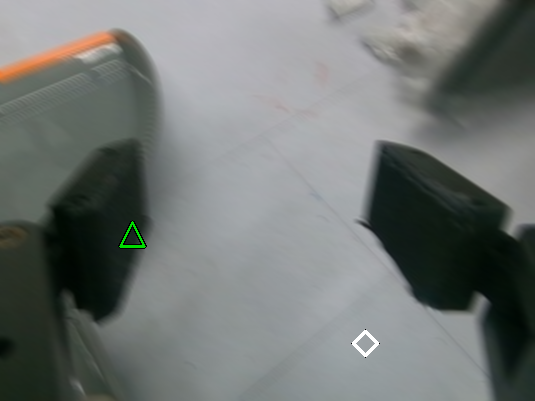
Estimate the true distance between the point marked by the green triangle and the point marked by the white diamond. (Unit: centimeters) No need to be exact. 10 cm
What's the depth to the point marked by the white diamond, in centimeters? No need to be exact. 15 cm
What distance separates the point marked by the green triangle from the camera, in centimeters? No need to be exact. 9 cm
